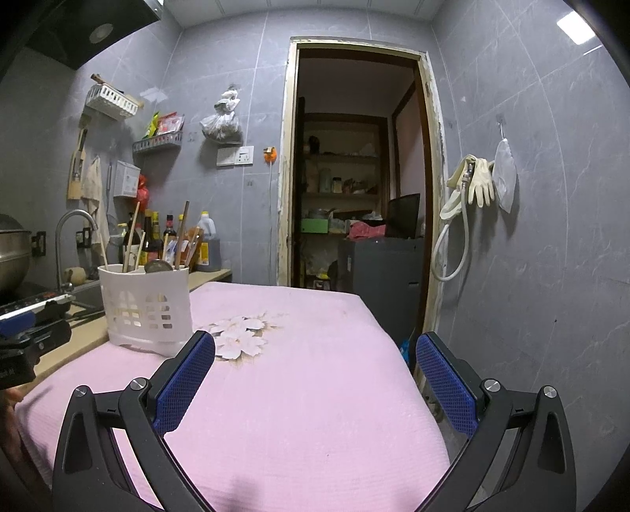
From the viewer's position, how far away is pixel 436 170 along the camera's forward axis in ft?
3.210

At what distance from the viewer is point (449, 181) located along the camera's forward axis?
2.885 feet

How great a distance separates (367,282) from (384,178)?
122.7cm

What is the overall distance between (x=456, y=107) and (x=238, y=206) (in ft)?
3.861

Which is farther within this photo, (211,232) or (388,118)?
(388,118)

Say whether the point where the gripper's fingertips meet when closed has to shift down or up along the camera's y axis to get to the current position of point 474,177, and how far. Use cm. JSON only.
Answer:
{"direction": "up", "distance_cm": 36.0}

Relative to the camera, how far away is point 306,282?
7.226 ft

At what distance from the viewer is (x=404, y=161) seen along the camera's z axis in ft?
5.860

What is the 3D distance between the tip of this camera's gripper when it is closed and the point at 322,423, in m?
0.138

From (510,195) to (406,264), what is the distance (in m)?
0.845

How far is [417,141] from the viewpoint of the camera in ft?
4.845

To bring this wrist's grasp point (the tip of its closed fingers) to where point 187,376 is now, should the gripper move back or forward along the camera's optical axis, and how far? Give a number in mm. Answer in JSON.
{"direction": "back", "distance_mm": 49}

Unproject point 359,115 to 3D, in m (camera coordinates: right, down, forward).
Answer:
(0.469, -1.464, 2.050)

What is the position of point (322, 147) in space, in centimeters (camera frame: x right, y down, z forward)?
(10.2, -114.6, 220.6)

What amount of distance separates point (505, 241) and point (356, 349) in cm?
73.5

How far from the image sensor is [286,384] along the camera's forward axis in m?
0.264

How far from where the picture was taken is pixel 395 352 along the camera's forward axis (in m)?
0.341

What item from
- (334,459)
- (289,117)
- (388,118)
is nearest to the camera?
(334,459)

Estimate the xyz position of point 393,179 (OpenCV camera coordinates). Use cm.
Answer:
(74.7, -77.3, 206.4)

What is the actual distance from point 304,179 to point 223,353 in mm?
2123

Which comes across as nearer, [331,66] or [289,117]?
[289,117]

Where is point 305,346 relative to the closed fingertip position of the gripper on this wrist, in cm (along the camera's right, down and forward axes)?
(-1.1, 9.5, 23.7)

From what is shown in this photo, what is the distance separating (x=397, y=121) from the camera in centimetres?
185.5

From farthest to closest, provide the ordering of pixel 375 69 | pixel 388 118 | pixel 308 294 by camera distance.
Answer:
pixel 388 118, pixel 375 69, pixel 308 294

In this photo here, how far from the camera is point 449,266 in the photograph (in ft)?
3.271

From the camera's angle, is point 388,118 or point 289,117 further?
point 388,118

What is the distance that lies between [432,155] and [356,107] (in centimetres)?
144.4
